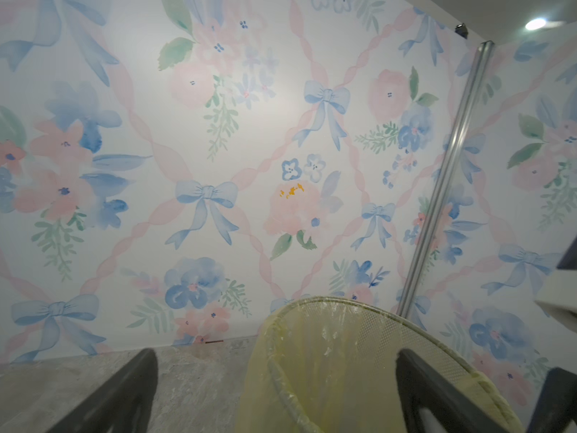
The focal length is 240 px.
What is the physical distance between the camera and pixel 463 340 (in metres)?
0.794

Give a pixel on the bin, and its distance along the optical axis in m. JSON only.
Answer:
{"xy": [315, 356], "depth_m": 0.351}

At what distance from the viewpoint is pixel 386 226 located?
840 millimetres

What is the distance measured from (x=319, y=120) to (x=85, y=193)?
55.6 cm

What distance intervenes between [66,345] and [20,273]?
178 mm

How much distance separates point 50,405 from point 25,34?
586 millimetres

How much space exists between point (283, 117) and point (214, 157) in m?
0.200

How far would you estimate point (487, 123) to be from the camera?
787 mm

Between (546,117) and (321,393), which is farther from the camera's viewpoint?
(546,117)

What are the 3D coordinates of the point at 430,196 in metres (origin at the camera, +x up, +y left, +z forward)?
(0.066, -0.503, 0.878)

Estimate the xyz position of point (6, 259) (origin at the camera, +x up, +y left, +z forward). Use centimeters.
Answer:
(-7.5, 52.9, 43.5)

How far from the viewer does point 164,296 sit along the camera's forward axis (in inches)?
22.94

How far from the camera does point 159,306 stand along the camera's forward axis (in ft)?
1.911

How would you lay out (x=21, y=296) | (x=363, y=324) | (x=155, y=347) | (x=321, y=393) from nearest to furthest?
(x=321, y=393) → (x=363, y=324) → (x=21, y=296) → (x=155, y=347)

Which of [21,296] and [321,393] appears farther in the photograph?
[21,296]

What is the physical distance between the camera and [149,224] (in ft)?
1.745

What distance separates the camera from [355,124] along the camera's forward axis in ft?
2.302

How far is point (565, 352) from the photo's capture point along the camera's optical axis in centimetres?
59.6
